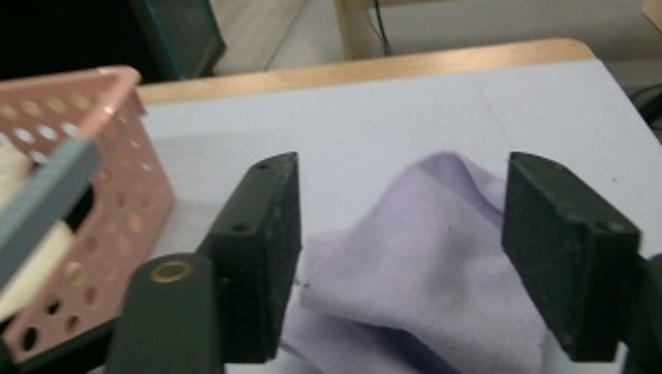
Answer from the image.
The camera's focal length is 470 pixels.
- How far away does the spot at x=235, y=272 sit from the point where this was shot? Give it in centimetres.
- 7.4 centimetres
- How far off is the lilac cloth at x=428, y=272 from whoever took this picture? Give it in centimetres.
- 15.7 centimetres
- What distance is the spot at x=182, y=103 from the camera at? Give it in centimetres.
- 38.1 centimetres
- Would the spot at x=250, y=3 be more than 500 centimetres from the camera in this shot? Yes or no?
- no
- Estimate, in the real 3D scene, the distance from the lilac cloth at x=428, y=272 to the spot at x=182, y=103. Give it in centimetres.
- 28.8 centimetres
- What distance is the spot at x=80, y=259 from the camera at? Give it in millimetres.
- 202 millimetres
